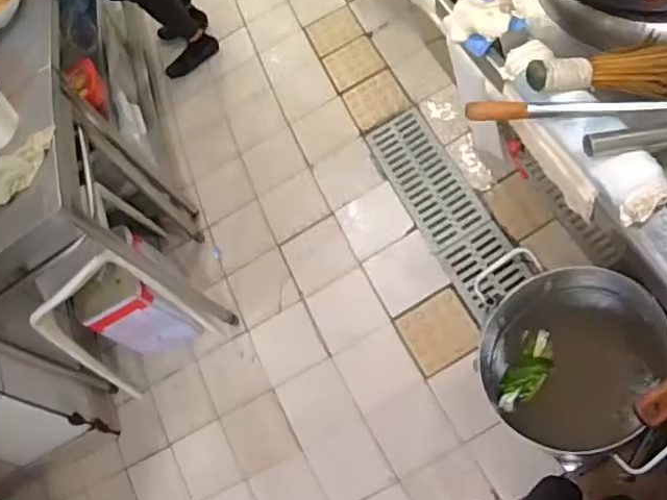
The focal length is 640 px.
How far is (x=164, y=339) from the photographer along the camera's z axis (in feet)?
6.127

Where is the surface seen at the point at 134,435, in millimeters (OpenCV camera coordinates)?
(-642, 584, 1884)

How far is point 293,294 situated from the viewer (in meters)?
1.886

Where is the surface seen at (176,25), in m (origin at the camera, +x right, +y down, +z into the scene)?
(-0.622, -0.798, 2.269)

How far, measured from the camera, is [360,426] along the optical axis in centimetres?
163.9

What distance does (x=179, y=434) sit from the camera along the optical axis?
1.833 metres

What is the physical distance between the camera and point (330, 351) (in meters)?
1.762

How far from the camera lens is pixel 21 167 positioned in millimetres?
1306

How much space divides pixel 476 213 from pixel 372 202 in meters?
0.317

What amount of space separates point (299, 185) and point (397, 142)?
338 mm

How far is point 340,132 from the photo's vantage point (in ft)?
6.710

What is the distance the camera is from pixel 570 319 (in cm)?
106.0

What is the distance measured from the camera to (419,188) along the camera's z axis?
1.872 m

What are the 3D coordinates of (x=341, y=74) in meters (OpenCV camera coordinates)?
(0.016, -0.586, 2.116)
